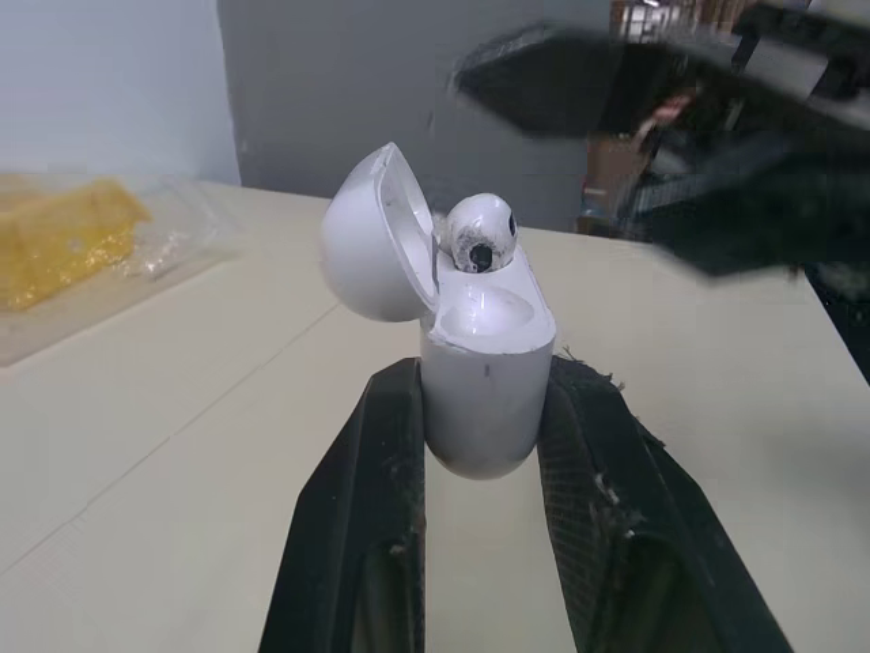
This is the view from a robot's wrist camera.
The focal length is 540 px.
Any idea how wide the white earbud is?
Probably around 1.3 cm.
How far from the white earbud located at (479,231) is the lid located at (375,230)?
Around 1.9 cm, point to point.
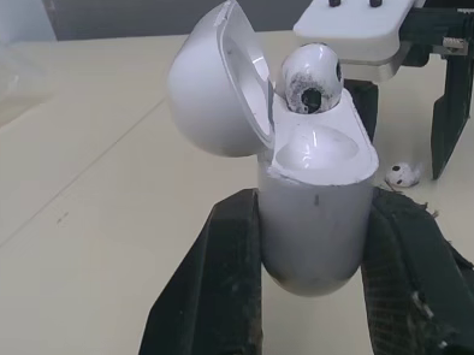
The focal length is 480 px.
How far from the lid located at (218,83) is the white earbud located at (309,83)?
Around 1.9 cm, point to point.
